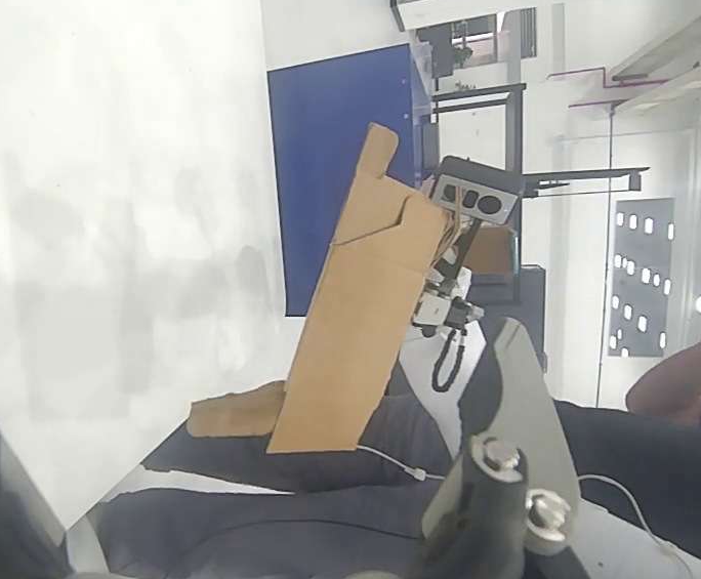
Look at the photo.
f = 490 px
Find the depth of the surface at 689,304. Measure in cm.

661

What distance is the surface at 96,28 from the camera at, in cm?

34

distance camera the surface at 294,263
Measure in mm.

769

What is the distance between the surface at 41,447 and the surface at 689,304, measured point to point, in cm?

757

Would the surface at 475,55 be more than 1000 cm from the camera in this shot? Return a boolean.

false

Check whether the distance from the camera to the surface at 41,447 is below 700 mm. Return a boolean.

true

